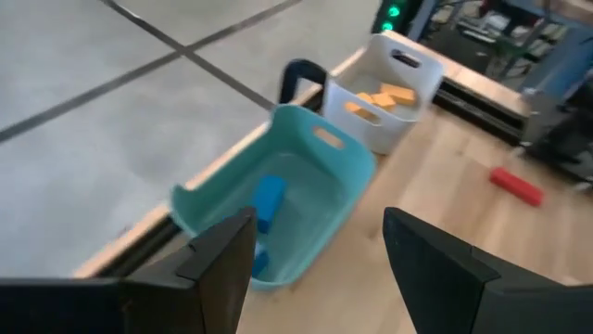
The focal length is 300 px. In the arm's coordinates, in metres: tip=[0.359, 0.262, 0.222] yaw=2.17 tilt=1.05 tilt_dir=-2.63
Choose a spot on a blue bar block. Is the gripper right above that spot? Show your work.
Blue bar block: at (266, 199)
Spot straight below the gripper: below the picture
Error right in the picture ≈ -0.020 m
Error up in the picture ≈ 0.134 m
Picture right, in the arm's axes = (cos(yaw), sin(yaw)) = (cos(2.17), sin(2.17)) = (-0.564, 0.826)
Picture up, in the arm's axes = (-sin(yaw), cos(yaw)) = (-0.826, -0.564)
Move = error right × picture right + error up × picture up = -0.020 × (-0.564, 0.826) + 0.134 × (-0.826, -0.564) = (-0.099, -0.092) m
Target = tip + move = (0.359, 0.262) + (-0.099, -0.092) = (0.260, 0.170) m
Length of the move = √((-0.099)² + (-0.092)²) = 0.135 m
Lined up (within 0.02 m)? 0.135 ≥ 0.02, so no
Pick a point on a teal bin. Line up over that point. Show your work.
Teal bin: at (303, 151)
Spot straight below the gripper: below the picture
Error right in the picture ≈ 0.025 m
Error up in the picture ≈ 0.225 m
Picture right, in the arm's axes = (cos(yaw), sin(yaw)) = (cos(2.17), sin(2.17)) = (-0.564, 0.826)
Picture up, in the arm's axes = (-sin(yaw), cos(yaw)) = (-0.826, -0.564)
Move = error right × picture right + error up × picture up = 0.025 × (-0.564, 0.826) + 0.225 × (-0.826, -0.564) = (-0.200, -0.106) m
Target = tip + move = (0.359, 0.262) + (-0.200, -0.106) = (0.159, 0.156) m
Length of the move = √((-0.200)² + (-0.106)²) = 0.226 m
Lined up to begin with (within 0.02 m)? 0.226 ≥ 0.02, so no
